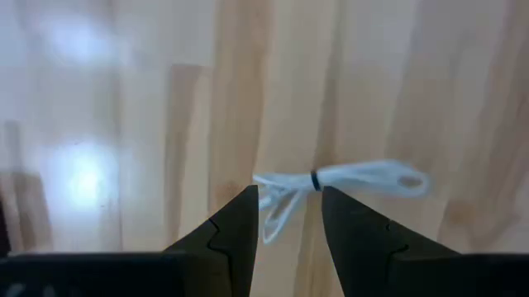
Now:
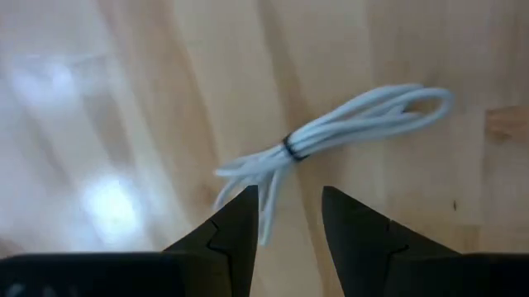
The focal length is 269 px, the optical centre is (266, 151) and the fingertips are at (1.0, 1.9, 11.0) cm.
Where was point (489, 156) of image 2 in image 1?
[443, 231]
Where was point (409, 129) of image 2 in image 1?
[398, 195]
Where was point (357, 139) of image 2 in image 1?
[364, 189]
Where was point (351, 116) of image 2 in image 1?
[362, 171]
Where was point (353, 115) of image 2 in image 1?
[364, 171]
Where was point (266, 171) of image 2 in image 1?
[291, 189]
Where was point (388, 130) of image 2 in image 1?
[385, 190]
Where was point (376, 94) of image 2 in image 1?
[383, 164]
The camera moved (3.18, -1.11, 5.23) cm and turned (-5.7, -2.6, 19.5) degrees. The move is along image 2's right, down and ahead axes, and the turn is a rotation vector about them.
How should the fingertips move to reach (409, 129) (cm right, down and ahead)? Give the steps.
Match in image 1: (398, 195)
Lens distortion: small
With the camera's turn undone = (398, 195) rotated by (5.7, 2.6, -19.5) degrees = (416, 120)
Parallax in y = 120 - 129 = -9 px, too small to triangulate
Depth ~ 13.2 cm
Right of the camera = (x - centre x) * depth / focal length = (409 - 266) * 13.2 / 269 = 7.0 cm
Down from the camera = (y - centre y) * depth / focal length = (129 - 151) * 13.2 / 269 = -1.1 cm
From the fingertips = (right, down, depth) - fingertips = (7.0, -1.1, 13.2) - (1.0, 1.9, 11.0) = (6.0, -3.0, 2.2) cm
Between the fingers? no
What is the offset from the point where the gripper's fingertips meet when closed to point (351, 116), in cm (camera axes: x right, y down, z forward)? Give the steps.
Match in image 1: (362, 171)
Lens distortion: small
With the camera's turn undone = (362, 171) rotated by (5.7, 2.6, -19.5) degrees = (373, 109)
Parallax in x = 373 - 351 = 22 px
Pixels from centre = 373 - 266 = 107 px
Depth = (focal length * move right - pixels from centre * move ahead) / parallax = (269 * 3.18 - 107 * 5.23) / 22 = (855.42 - 559.61) / 22 = 295.81 / 22 = 13.4 cm
Right of the camera = (x - centre x) * depth / focal length = (351 - 266) * 13.4 / 269 = 4.2 cm
Down from the camera = (y - centre y) * depth / focal length = (116 - 151) * 13.4 / 269 = -1.7 cm
From the fingertips = (right, down, depth) - fingertips = (4.2, -1.7, 13.4) - (1.0, 1.9, 11.0) = (3.2, -3.6, 2.4) cm
Between the fingers? no
